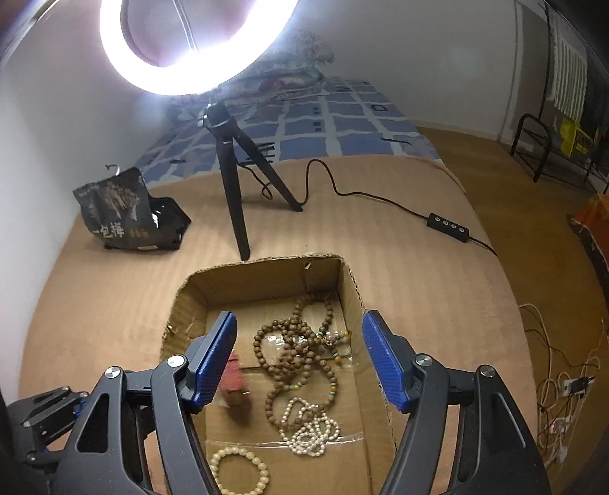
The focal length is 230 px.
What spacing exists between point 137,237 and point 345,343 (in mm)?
345

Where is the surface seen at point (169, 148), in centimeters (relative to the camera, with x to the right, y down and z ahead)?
(-46.8, -37.5, 68.8)

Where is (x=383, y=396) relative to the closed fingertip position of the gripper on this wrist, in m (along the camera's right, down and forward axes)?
(0.057, 0.064, 0.005)

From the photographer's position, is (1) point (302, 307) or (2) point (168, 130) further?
(2) point (168, 130)

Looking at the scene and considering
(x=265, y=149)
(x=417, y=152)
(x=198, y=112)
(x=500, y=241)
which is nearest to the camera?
(x=417, y=152)

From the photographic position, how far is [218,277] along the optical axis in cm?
22.6

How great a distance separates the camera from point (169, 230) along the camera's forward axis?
0.317 meters

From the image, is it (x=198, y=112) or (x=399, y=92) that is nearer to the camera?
(x=198, y=112)

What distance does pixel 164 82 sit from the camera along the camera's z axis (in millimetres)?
177

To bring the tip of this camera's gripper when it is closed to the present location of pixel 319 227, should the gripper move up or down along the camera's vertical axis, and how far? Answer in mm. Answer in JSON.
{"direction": "up", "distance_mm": 73}

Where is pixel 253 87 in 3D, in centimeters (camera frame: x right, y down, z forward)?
(-19.3, -69.1, 78.9)

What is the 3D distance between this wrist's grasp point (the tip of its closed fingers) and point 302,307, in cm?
11.8

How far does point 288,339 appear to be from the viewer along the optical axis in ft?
0.713

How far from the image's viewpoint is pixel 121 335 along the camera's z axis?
9.70 inches

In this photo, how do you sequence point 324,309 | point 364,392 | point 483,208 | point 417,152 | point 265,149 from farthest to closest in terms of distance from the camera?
point 483,208, point 265,149, point 417,152, point 324,309, point 364,392

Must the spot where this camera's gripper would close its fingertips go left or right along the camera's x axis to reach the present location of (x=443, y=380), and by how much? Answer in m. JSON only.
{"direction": "right", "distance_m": 0.048}

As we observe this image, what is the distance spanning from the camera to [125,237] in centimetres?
32.5

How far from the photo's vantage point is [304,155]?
48.5 cm

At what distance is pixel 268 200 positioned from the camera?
0.382 meters

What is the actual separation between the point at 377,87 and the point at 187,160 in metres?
1.234

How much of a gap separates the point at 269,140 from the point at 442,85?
1348mm

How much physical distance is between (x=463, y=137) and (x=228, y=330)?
179.7cm

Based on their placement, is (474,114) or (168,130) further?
(474,114)

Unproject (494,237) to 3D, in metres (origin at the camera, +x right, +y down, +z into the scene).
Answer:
(0.764, -0.063, 0.682)

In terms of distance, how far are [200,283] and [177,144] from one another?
71.1cm

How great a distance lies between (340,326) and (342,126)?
568 mm

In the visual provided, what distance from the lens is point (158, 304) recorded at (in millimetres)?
276
